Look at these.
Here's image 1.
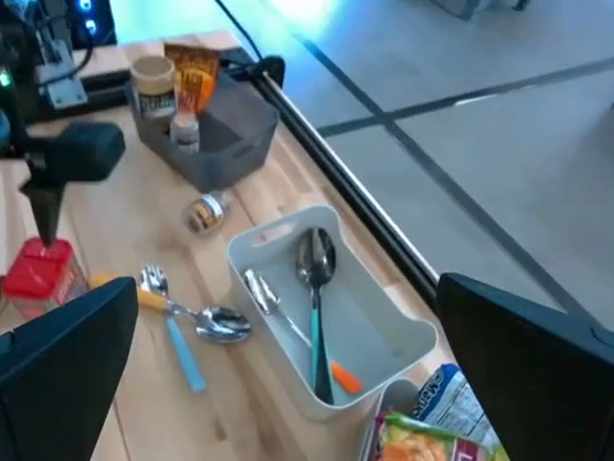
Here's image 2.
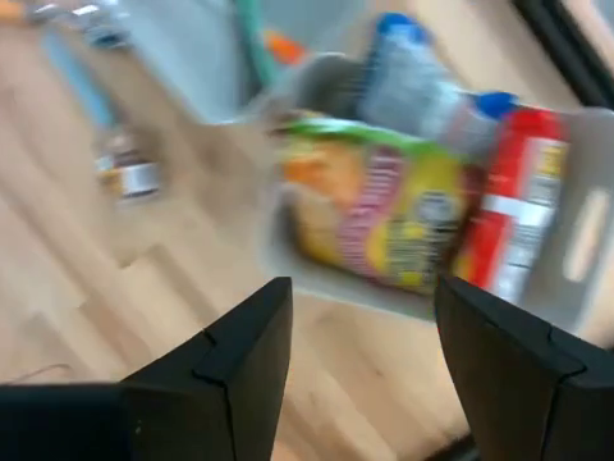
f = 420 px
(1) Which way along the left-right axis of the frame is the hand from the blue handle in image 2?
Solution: right
